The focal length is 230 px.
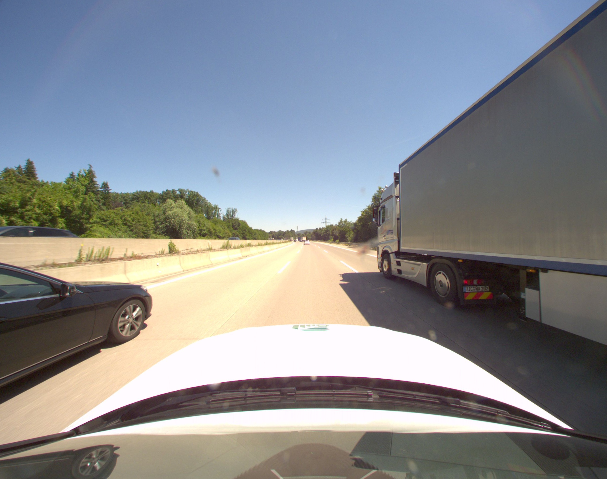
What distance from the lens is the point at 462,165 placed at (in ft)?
14.4

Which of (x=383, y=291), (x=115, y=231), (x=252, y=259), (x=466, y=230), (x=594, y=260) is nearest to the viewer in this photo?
(x=594, y=260)

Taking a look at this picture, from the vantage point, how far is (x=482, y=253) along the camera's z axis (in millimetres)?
3931

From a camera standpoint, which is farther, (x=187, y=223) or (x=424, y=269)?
(x=187, y=223)

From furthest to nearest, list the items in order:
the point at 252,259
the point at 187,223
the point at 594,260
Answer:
the point at 187,223 → the point at 252,259 → the point at 594,260

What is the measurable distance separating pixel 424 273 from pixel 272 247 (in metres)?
36.9

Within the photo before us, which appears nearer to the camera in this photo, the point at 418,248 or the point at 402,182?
the point at 418,248

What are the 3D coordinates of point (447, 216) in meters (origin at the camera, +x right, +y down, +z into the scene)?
(2.98, -0.45, 4.85)

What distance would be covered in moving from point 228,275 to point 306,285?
4.57m

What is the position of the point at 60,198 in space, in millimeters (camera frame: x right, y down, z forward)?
(-32589, -5104, 29916)

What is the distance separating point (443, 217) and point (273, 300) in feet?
14.6

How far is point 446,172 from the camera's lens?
16.0 ft

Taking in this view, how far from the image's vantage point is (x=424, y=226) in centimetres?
583

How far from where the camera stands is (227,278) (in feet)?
31.0

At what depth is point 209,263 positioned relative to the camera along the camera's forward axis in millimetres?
14926

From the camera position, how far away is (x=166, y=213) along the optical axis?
50620 millimetres

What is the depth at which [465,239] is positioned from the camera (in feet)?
14.1

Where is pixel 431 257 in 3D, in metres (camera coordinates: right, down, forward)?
(3.73, 0.58, 6.84)

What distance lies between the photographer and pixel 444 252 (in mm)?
4990

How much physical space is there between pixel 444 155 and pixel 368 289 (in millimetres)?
4093

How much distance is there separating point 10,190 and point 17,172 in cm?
964

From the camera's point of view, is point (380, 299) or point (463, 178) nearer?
point (463, 178)

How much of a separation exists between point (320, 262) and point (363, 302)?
10.4m
